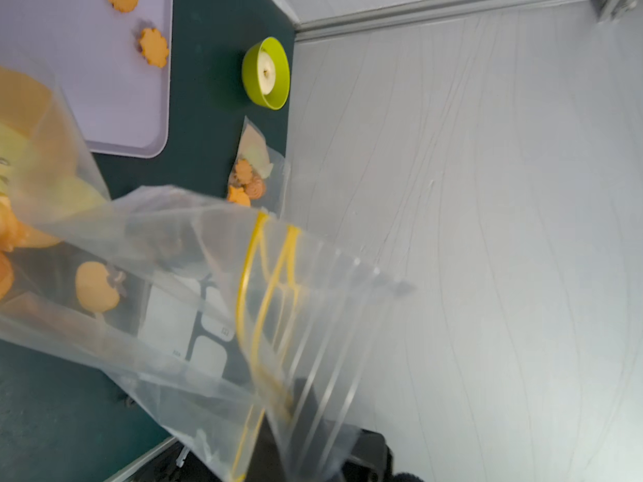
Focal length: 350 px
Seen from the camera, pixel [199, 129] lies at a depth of 20 inches.
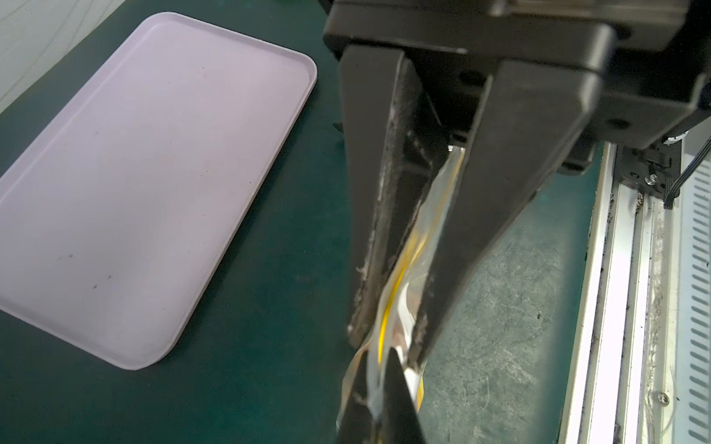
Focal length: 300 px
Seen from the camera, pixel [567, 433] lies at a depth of 11 inches.
